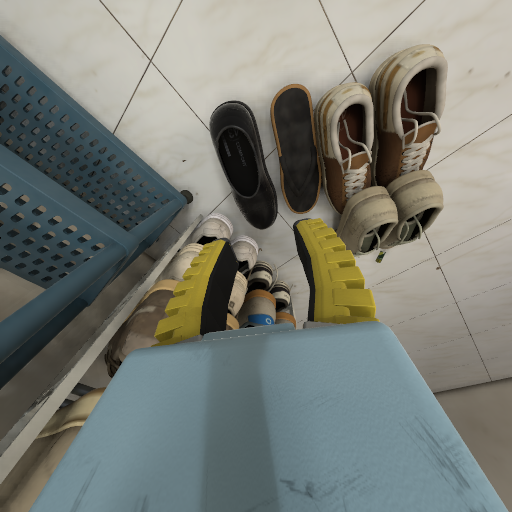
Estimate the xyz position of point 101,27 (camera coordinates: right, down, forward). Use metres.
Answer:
(-0.308, -0.455, 0.359)

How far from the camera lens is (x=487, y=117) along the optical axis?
0.408m

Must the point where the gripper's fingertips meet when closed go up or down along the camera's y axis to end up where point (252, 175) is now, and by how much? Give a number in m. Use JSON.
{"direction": "up", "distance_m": 0.193}

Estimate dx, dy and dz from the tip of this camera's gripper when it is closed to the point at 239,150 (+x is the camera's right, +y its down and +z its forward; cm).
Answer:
(-4.4, -23.3, 26.9)

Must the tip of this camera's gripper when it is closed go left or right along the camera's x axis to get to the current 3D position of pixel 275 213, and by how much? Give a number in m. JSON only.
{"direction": "right", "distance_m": 0.048}

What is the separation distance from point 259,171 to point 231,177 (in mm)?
97

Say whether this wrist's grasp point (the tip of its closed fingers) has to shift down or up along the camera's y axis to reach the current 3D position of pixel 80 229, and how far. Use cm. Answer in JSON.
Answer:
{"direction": "up", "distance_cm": 3.5}

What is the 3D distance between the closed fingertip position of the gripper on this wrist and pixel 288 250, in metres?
0.502

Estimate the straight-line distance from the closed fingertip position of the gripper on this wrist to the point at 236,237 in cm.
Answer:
42.0

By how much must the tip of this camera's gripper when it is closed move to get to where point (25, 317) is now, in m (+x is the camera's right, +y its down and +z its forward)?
(-0.231, 0.066, 0.035)

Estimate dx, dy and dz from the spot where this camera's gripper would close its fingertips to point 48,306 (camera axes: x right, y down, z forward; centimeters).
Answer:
(-22.7, 6.0, 5.2)

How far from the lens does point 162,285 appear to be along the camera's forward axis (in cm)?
27.0

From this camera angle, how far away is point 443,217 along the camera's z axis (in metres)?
0.540

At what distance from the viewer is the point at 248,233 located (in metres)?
0.600

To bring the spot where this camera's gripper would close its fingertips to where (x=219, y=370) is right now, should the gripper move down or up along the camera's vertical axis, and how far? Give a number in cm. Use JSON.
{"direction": "down", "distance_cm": 3.5}

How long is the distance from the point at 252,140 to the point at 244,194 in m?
0.142

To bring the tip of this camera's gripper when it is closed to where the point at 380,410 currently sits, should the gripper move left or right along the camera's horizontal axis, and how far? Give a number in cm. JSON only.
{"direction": "right", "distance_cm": 1.6}

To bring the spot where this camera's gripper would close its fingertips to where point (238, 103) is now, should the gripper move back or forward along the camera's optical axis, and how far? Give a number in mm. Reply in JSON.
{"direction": "forward", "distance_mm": 218}

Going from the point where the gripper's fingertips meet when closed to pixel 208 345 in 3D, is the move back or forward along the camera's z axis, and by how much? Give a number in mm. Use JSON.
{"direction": "back", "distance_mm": 88}

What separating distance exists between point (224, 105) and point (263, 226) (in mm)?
265
